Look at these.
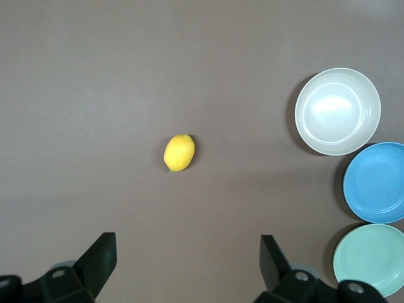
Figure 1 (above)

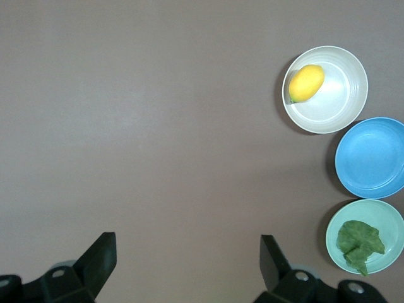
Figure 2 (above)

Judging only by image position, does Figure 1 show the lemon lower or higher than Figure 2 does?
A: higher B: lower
B
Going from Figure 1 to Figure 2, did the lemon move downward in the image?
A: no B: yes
A
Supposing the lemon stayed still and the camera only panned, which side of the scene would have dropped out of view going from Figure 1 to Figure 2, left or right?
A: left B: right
B
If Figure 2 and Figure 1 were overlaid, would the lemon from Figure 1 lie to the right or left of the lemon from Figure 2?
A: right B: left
B
